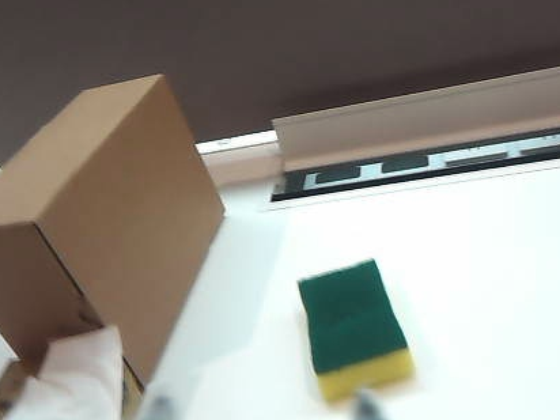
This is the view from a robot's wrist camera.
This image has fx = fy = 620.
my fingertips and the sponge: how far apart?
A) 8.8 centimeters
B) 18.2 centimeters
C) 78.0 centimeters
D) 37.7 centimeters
D)

